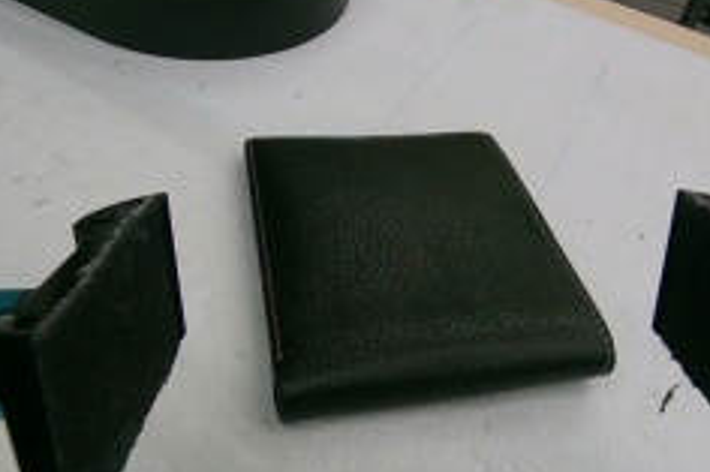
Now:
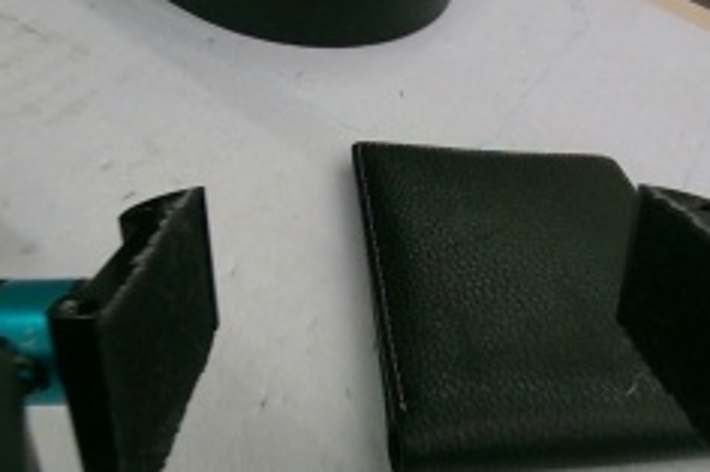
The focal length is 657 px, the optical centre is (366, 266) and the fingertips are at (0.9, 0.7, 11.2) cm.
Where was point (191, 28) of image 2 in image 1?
[99, 53]
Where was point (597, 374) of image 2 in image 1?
[457, 315]
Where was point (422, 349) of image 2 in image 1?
[300, 307]
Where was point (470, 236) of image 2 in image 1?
[349, 208]
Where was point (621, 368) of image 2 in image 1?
[480, 308]
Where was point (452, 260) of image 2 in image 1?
[330, 230]
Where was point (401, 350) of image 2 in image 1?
[281, 310]
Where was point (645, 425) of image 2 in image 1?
[505, 357]
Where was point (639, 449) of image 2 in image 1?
[505, 380]
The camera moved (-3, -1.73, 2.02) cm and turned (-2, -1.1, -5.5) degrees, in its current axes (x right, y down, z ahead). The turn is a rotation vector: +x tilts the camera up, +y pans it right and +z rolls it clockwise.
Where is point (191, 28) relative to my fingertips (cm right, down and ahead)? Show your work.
In image 1: (99, 53)
Lens distortion: small
With the camera's turn undone = (99, 53) rotated by (2, 1.1, 5.5) degrees = (133, 5)
Disparity in x = 133 - 191 = -58 px
Pixels from centre = 133 - 366 = -233 px
Depth = (focal length * move right - pixels from centre * move ahead) / disparity = (657 * (-3) - (-233) * 2.02) / (-58) = (-1971 - (-470.66)) / (-58) = -1500.34 / (-58) = 25.9 cm
Right of the camera = (x - centre x) * depth / focal length = (191 - 366) * 25.9 / 657 = -6.9 cm
Down from the camera = (y - centre y) * depth / focal length = (28 - 266) * 25.9 / 657 = -9.4 cm
From the fingertips = (right, down, depth) - fingertips = (-6.9, -9.4, 25.9) - (0.9, 0.7, 11.2) = (-7.8, -10.1, 14.7) cm
Between the fingers? no
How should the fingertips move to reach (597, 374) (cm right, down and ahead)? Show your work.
In image 1: (457, 315)
Lens distortion: small
With the camera's turn undone = (457, 315) rotated by (2, 1.1, 5.5) degrees = (466, 301)
Disparity in x = 466 - 597 = -131 px
Pixels from centre = 466 - 366 = 100 px
Depth = (focal length * move right - pixels from centre * move ahead) / disparity = (657 * (-3) - 100 * 2.02) / (-131) = (-1971 - 202) / (-131) = -2173 / (-131) = 16.6 cm
Right of the camera = (x - centre x) * depth / focal length = (597 - 366) * 16.6 / 657 = 5.8 cm
Down from the camera = (y - centre y) * depth / focal length = (374 - 266) * 16.6 / 657 = 2.7 cm
From the fingertips = (right, down, depth) - fingertips = (5.8, 2.7, 16.6) - (0.9, 0.7, 11.2) = (4.9, 2.0, 5.4) cm
Between the fingers? no
